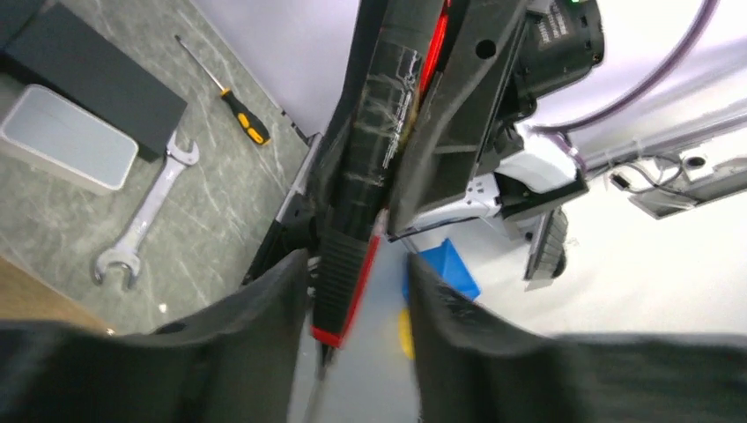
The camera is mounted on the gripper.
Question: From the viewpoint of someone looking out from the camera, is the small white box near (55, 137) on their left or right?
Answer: left

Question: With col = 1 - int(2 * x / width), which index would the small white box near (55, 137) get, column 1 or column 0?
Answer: column 1

